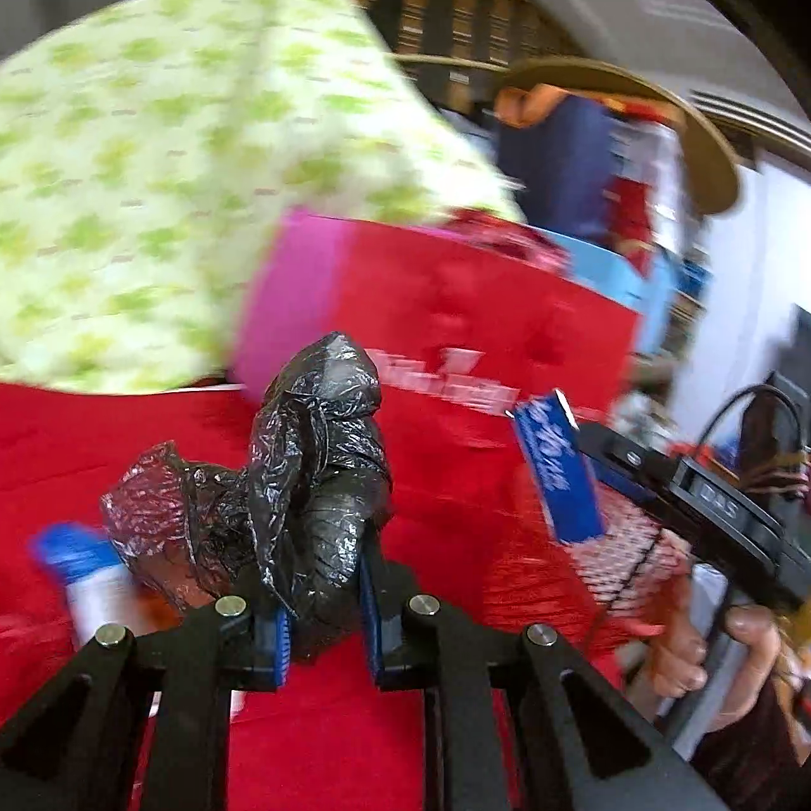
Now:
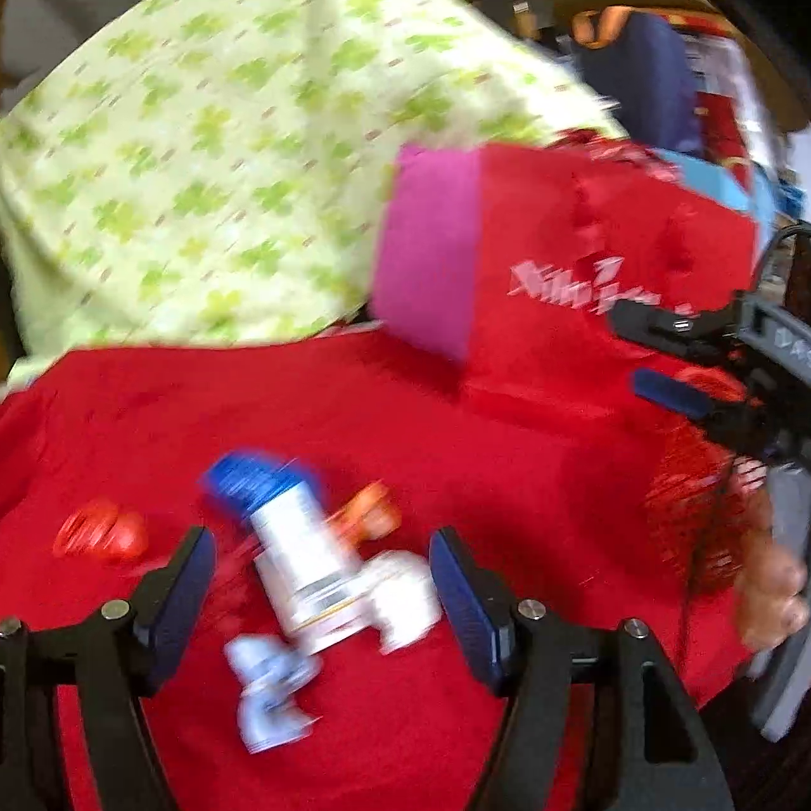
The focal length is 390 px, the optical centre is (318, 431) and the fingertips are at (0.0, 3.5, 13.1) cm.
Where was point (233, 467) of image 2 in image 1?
[64, 537]
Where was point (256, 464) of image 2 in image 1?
[82, 539]
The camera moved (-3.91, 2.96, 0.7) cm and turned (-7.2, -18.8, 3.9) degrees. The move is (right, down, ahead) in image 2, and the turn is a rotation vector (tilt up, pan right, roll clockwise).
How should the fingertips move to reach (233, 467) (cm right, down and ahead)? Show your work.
Match in image 1: (64, 537)
Lens distortion: too large to triangulate
Estimated depth ≈ 32.5 cm
Right of the camera ≈ -7.2 cm
Down from the camera ≈ 3.1 cm
From the fingertips = (right, down, depth) - fingertips = (-7.2, 3.1, 32.5) - (0.0, 3.5, 13.1) = (-7.2, -0.4, 19.4) cm
Between the fingers? no
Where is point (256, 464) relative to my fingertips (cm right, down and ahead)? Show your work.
Match in image 1: (82, 539)
Lens distortion: too large to triangulate
Estimated depth ≈ 33.6 cm
Right of the camera = (x - centre x) · depth / focal length = (256 - 318) · 33.6 / 390 = -5.3 cm
Down from the camera = (y - centre y) · depth / focal length = (464 - 431) · 33.6 / 390 = 2.8 cm
From the fingertips = (right, down, depth) - fingertips = (-5.3, 2.8, 33.6) - (0.0, 3.5, 13.1) = (-5.3, -0.7, 20.5) cm
Between the fingers? no
